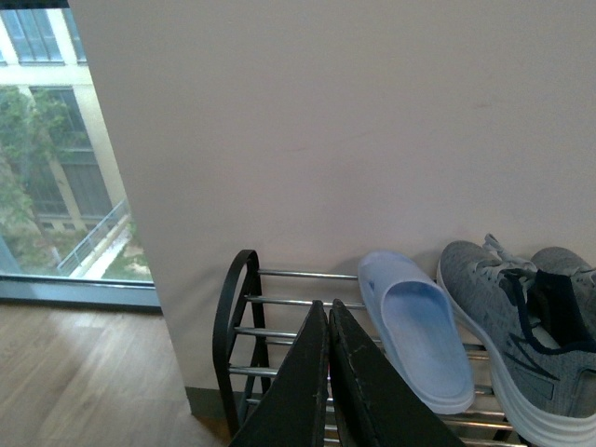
From the camera, how far is the surface at (235, 110)? Answer: The camera is 48.7 centimeters from the surface at (235, 110).
From the camera, how far is the surface at (35, 405)? Answer: The camera is 96.3 centimeters from the surface at (35, 405).
From the camera, how far is the surface at (114, 335)? Answer: The camera is 117.2 centimeters from the surface at (114, 335).
From the camera, how far is the surface at (33, 429)? Answer: The camera is 90.8 centimeters from the surface at (33, 429).
